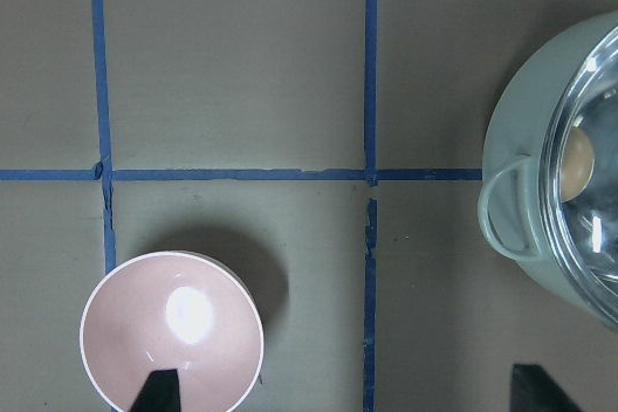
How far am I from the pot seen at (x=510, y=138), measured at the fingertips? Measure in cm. approx. 29.6 cm
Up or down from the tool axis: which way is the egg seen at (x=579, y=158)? up
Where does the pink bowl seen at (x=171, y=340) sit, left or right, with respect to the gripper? left
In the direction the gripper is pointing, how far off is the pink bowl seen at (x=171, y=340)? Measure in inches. approx. 12.9 in
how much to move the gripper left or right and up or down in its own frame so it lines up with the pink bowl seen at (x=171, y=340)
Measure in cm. left 13.3 cm, then down 12.2 cm
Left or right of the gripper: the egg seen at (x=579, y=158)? right
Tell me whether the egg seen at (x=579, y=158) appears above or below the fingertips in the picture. above
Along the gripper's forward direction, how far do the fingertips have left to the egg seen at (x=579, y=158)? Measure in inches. approx. 10.1 in
